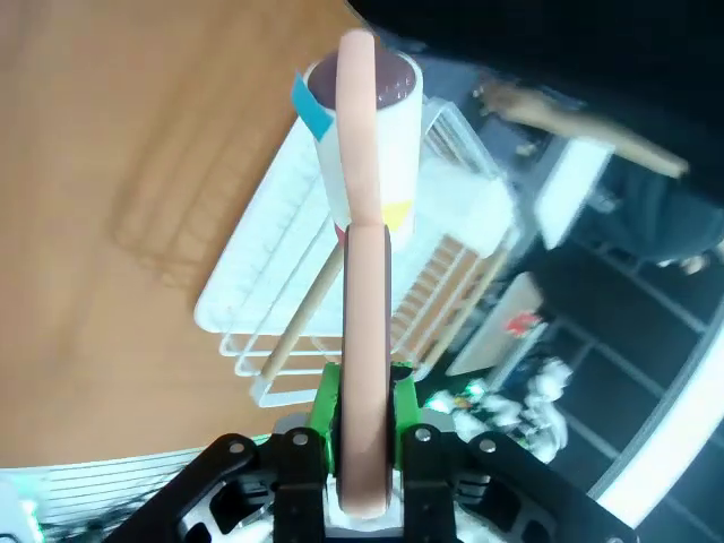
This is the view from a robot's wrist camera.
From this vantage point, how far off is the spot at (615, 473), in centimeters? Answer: About 362.2 centimeters
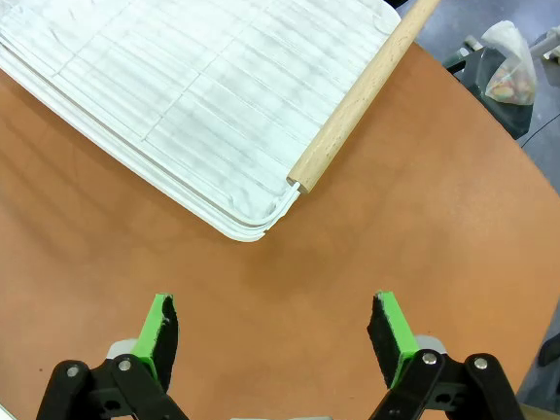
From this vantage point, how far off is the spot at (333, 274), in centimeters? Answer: About 30.4 centimeters
